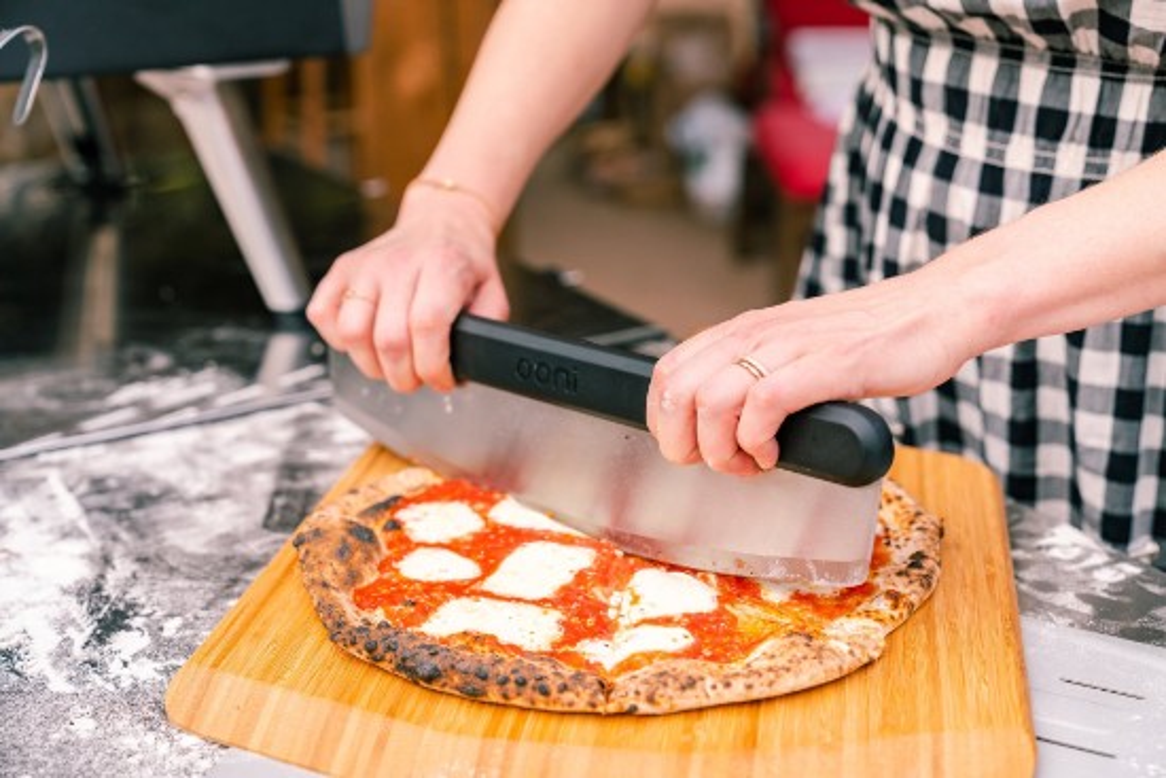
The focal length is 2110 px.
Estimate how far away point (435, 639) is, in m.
0.989
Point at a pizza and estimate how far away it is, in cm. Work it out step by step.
Location: (586, 600)
Opposite edges: (306, 581), (904, 620)
Apparent span = √((904 - 306)² + (620 - 581)²) = 599 px
Real span ≈ 28.8 cm
Depth = focal length · real span / apparent span = 2110 · 28.8 / 599 = 101.4 cm
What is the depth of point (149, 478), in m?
1.186
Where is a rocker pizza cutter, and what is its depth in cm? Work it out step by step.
Location: (620, 467)
Opposite edges: (331, 374), (874, 526)
Apparent span = √((874 - 331)² + (526 - 374)²) = 564 px
Real span ≈ 28.2 cm
Depth = focal length · real span / apparent span = 2110 · 28.2 / 564 = 105.5 cm
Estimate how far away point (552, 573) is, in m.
1.048
